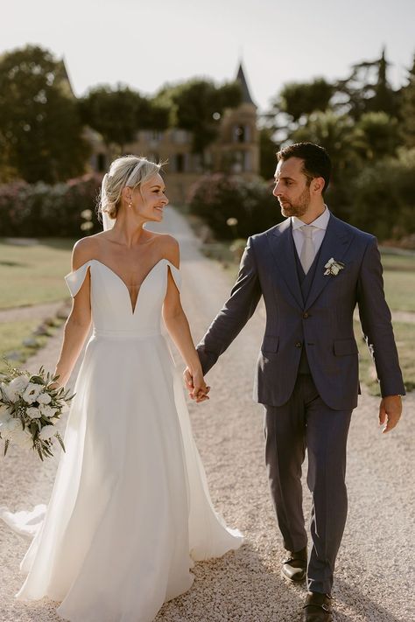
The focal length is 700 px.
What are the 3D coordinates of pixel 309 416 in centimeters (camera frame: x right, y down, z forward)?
(53, 55, 363)

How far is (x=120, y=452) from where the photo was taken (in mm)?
3555

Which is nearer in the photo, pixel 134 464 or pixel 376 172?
pixel 134 464

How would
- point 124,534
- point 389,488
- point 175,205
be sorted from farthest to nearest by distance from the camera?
point 175,205 → point 389,488 → point 124,534

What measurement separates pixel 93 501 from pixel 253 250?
5.12 feet

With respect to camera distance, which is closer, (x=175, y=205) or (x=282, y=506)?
(x=282, y=506)

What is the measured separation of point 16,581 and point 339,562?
1819 mm

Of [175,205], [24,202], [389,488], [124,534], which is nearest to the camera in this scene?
[124,534]

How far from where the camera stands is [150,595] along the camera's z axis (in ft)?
11.2

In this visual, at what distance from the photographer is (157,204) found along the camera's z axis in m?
3.72

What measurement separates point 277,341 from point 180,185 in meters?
57.8

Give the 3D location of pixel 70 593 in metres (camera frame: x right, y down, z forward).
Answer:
(-0.67, 1.37, 3.39)

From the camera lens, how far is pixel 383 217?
38500 mm

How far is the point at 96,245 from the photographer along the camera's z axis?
3684 mm

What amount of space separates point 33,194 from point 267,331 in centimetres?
3583

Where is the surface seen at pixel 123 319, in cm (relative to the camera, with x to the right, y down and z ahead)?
(-45, 5, 368)

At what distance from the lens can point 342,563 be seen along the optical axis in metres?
4.04

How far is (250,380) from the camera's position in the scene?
28.9ft

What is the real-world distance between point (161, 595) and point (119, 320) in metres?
1.39

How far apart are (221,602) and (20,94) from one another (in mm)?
48044

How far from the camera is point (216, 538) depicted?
4.06 metres

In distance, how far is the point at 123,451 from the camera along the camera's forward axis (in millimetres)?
3555
